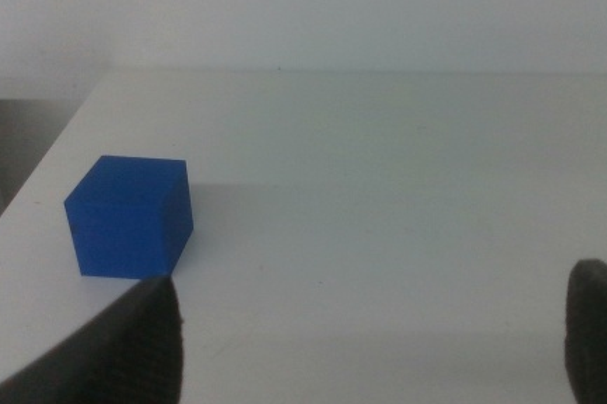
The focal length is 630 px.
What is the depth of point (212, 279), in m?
0.367
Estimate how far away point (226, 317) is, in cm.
33.9
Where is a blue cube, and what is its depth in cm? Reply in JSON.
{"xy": [126, 202], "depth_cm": 34.1}
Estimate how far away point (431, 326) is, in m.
0.336
